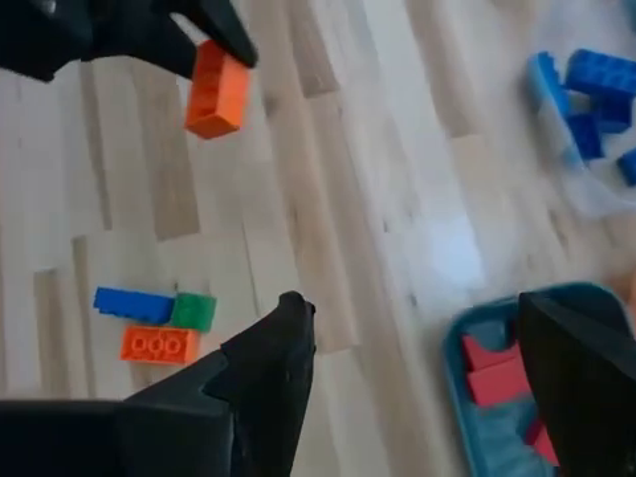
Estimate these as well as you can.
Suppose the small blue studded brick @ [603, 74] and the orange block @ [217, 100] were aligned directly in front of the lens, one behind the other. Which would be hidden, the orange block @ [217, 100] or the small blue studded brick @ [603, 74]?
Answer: The small blue studded brick
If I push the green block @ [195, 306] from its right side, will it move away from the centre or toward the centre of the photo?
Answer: Away from the centre
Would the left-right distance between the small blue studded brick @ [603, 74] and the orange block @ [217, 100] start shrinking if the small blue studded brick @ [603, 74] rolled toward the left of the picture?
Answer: Yes
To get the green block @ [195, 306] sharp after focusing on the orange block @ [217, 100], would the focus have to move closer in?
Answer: No
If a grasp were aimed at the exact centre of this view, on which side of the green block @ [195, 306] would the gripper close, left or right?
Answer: Right
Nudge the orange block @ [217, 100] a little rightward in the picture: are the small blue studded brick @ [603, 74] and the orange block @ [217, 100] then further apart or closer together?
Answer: Closer together
